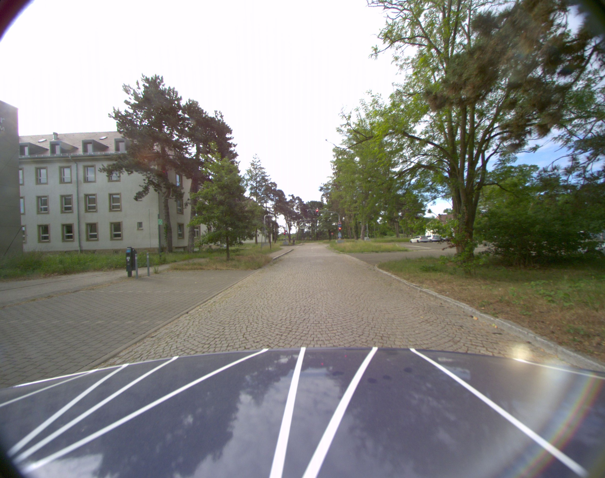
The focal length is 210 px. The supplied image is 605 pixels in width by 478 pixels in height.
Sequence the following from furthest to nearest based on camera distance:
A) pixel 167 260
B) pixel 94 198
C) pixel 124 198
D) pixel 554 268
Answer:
pixel 94 198 → pixel 124 198 → pixel 167 260 → pixel 554 268

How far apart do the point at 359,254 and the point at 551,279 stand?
1438cm

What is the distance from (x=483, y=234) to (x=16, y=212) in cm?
2498

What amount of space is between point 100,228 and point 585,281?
124ft

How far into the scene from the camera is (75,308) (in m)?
5.85

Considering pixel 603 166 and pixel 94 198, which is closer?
pixel 603 166

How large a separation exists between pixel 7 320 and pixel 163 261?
10493 mm

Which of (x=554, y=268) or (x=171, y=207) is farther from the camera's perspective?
(x=171, y=207)

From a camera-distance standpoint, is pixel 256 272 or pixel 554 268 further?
pixel 256 272

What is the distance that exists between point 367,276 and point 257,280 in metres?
4.89

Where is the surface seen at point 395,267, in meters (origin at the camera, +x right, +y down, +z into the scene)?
(4.29, 1.23, 9.91)

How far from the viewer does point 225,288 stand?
26.9ft

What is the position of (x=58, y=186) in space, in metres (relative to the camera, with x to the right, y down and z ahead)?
(-29.33, -6.55, 25.42)

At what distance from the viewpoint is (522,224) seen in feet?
23.0

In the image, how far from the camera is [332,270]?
1093 centimetres

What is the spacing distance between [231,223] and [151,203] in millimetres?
17621

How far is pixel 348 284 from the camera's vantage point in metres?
7.78

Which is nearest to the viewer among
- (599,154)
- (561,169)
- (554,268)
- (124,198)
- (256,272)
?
(599,154)

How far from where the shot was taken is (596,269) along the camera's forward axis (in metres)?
6.97

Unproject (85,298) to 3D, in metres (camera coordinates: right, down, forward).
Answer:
(-7.05, 1.84, 6.87)

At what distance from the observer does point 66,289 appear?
788 centimetres

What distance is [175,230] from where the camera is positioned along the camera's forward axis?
28047 millimetres

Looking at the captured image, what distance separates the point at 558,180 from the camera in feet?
21.3
